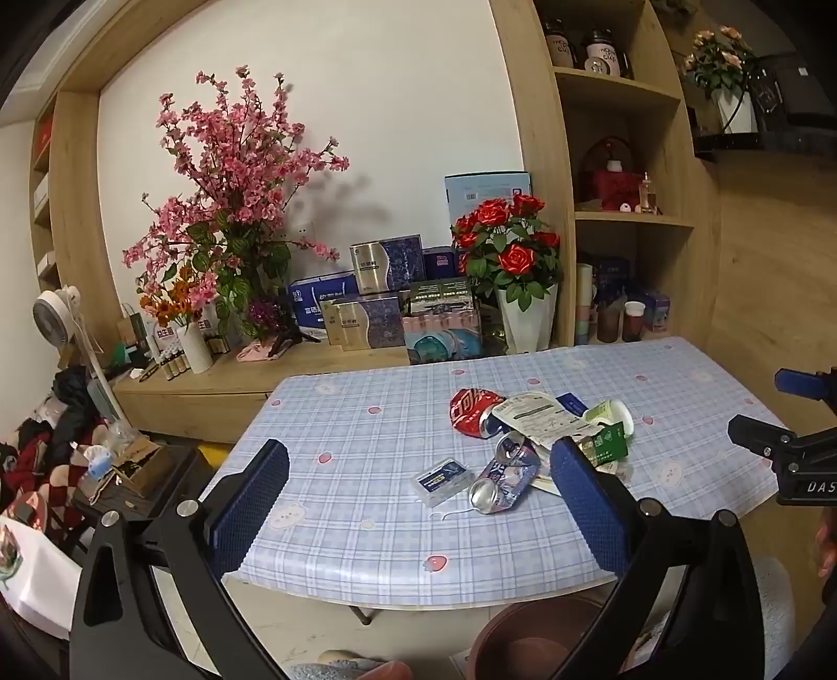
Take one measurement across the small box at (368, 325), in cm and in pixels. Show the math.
True size ≈ 17.2 cm
Edge pixels: (366, 295), (371, 348)
Apparent size = √((371 - 366)² + (348 - 295)²) = 53 px
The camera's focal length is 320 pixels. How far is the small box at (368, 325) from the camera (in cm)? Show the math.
Depth = focal length · true size / apparent size = 320 · 17.2 / 53 = 103.8 cm
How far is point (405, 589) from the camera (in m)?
0.315
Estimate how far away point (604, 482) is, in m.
0.079
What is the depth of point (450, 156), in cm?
93.7
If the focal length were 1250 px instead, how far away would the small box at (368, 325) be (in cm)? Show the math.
Depth = focal length · true size / apparent size = 1250 · 17.2 / 53 = 405.7 cm
